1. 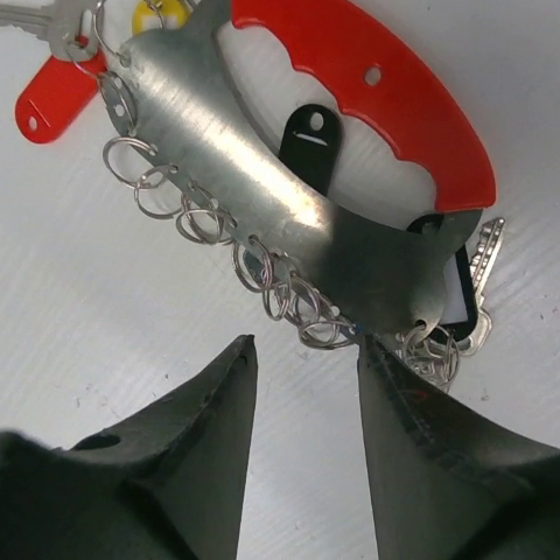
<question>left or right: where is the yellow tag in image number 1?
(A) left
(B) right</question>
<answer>A</answer>
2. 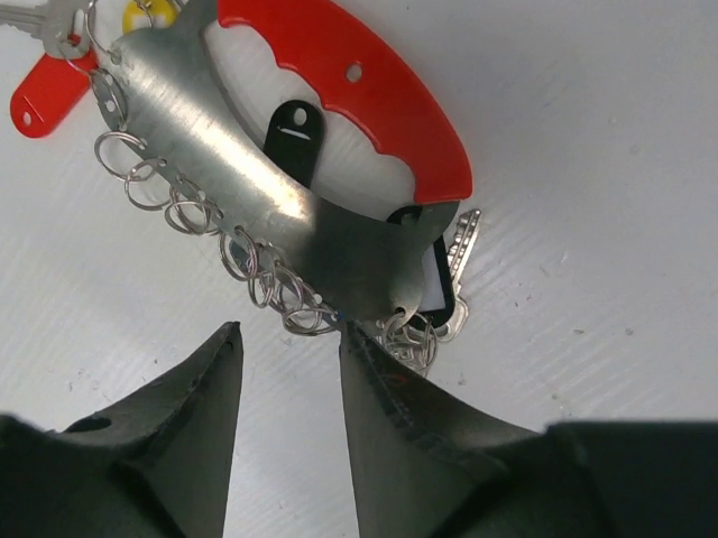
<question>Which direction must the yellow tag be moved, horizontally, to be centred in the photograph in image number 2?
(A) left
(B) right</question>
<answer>B</answer>
